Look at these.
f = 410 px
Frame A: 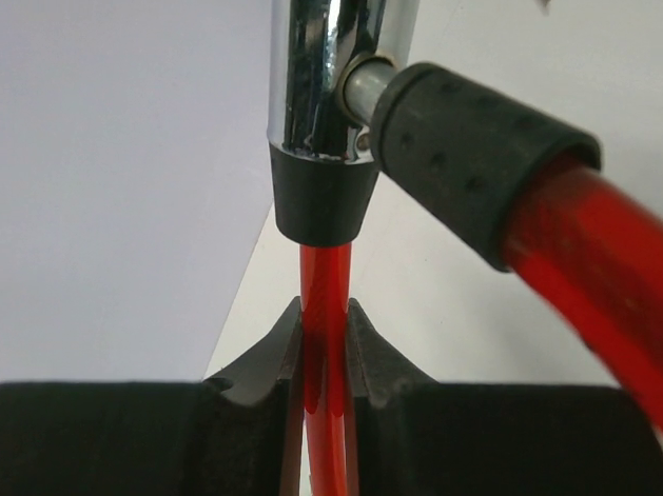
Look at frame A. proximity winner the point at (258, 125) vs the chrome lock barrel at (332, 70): The chrome lock barrel at (332, 70)
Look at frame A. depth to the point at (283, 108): 2.9 in
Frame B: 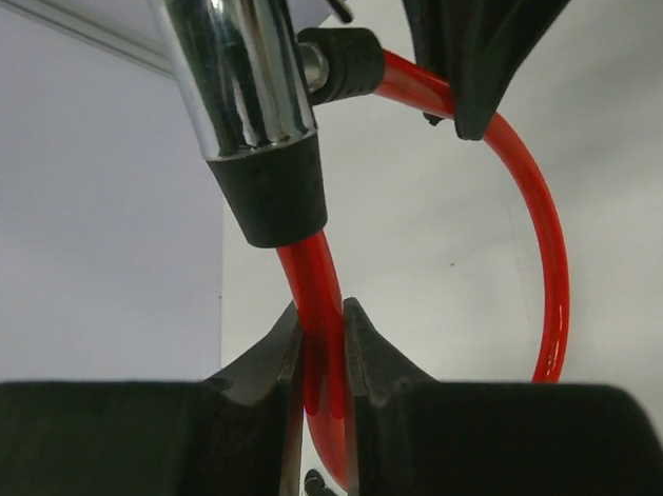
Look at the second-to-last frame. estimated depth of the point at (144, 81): 16.0 in
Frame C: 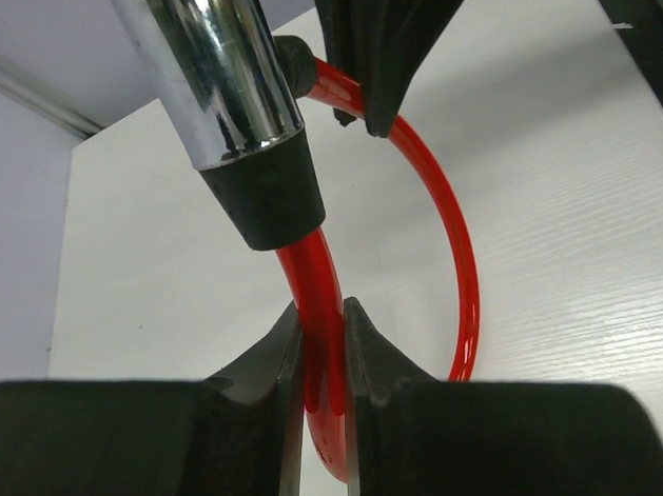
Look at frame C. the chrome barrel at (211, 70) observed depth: 2.9 in
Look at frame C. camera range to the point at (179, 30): 2.7 in
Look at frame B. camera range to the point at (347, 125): 18.6 in
